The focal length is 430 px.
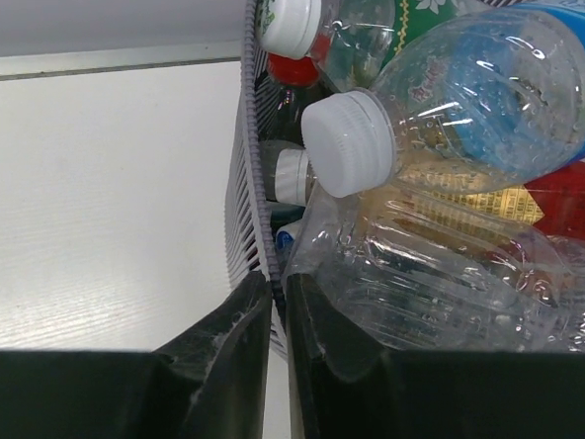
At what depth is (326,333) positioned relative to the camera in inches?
3.46

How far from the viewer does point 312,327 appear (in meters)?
0.09

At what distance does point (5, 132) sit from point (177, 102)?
0.17 metres

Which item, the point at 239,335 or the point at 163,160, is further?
the point at 163,160

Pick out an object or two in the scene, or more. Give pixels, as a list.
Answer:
- dark mesh bin (249, 168)

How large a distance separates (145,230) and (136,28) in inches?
8.55

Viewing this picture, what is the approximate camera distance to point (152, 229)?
432mm

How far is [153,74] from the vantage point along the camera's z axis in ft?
1.53

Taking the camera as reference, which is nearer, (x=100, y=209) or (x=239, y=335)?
(x=239, y=335)

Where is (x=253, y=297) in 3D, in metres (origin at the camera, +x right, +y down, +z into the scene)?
(-0.010, 0.021, 0.113)

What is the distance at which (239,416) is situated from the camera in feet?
0.25

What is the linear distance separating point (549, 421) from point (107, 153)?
18.23 inches

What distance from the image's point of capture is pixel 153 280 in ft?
1.39

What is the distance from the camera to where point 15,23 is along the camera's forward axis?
1.319 ft

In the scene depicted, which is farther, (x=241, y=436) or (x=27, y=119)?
(x=27, y=119)

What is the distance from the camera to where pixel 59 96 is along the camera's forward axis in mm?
434

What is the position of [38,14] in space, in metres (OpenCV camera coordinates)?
(-0.242, -0.195, 0.399)
